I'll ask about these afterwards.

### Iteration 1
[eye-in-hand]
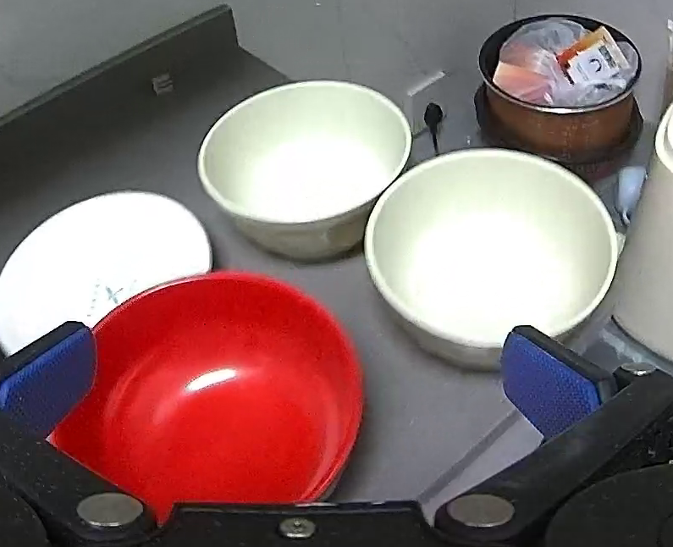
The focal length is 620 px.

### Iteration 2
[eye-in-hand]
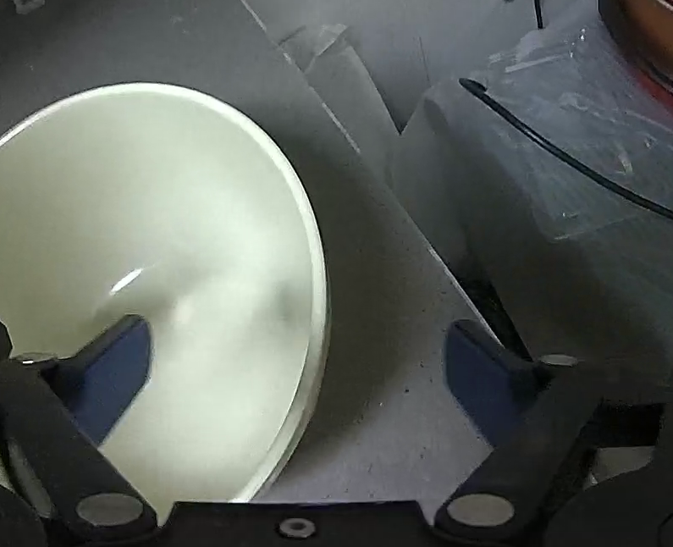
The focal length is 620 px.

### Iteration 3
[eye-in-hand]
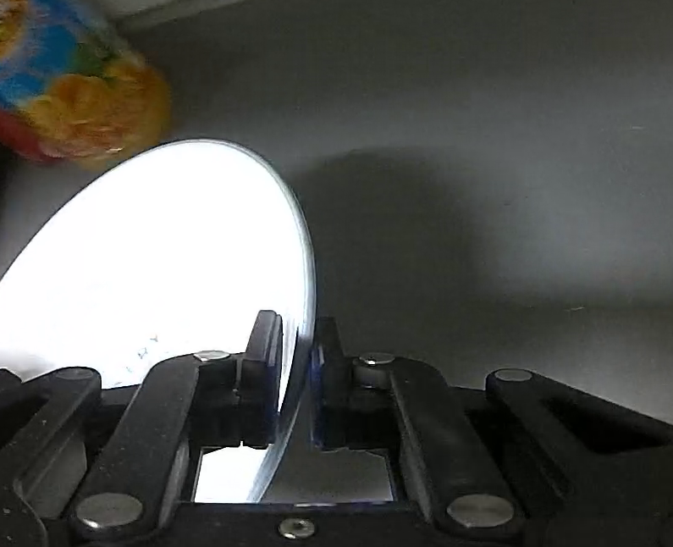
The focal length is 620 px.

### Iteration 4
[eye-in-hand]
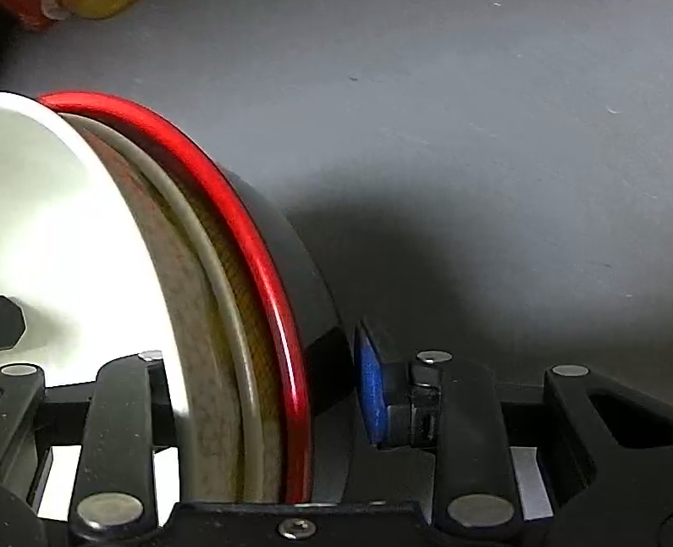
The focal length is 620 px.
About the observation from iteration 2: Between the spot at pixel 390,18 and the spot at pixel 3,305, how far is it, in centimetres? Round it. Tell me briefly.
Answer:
Close to 46 cm.
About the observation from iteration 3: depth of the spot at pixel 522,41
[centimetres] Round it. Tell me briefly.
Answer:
31 cm, roughly.
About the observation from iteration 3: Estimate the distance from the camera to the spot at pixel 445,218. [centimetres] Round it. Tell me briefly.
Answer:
The spot at pixel 445,218 sits about 30 cm away.
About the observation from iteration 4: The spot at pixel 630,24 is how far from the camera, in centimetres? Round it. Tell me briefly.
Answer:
That's 27 cm.
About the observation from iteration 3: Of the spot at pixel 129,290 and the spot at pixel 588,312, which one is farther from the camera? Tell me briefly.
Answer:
The spot at pixel 588,312, it's more distant.
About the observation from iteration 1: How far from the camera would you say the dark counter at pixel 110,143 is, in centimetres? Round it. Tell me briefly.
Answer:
59 cm.
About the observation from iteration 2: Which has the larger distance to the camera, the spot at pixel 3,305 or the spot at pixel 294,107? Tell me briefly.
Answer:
It would be the spot at pixel 294,107.
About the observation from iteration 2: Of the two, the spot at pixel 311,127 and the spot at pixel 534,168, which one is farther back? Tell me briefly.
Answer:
Probably the spot at pixel 534,168.
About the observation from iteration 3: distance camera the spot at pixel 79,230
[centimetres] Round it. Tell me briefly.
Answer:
About 21 cm from the camera.
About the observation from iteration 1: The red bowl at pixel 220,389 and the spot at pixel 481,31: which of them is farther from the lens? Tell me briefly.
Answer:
The spot at pixel 481,31, by depth.
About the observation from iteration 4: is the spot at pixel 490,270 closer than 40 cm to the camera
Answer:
Yes.
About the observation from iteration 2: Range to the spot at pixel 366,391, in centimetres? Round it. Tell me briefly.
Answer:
Maybe 21 cm.
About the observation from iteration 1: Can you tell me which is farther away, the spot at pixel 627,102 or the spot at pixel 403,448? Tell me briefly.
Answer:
Farther: the spot at pixel 627,102
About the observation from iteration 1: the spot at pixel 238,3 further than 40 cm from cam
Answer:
Yes.
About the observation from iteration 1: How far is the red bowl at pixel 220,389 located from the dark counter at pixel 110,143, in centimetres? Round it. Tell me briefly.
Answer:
About 32 cm apart.
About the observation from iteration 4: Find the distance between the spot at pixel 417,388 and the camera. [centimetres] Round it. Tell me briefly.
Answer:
Roughly 10 cm from the viewpoint.
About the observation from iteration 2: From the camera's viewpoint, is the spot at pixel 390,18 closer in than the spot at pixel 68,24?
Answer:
No.
